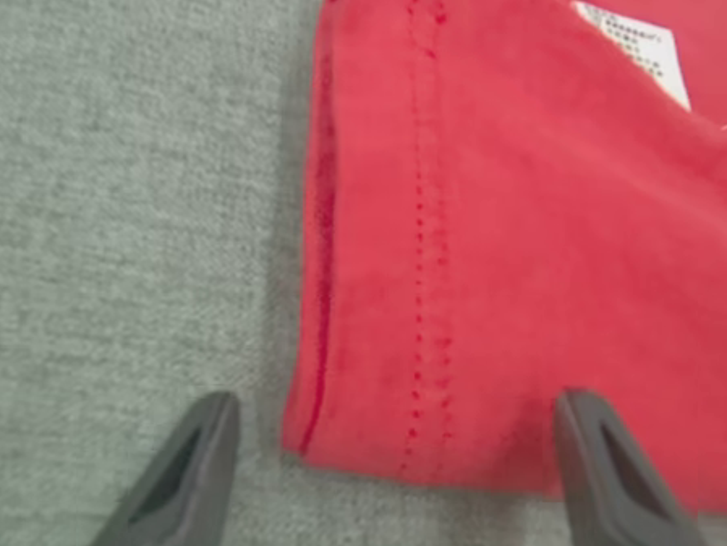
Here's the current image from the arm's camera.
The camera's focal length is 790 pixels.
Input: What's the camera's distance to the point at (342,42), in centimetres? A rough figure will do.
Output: about 14 cm
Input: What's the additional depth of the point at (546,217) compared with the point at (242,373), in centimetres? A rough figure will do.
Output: about 3 cm
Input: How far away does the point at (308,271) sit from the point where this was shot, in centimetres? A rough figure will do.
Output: about 12 cm
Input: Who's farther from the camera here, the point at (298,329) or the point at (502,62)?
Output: the point at (502,62)
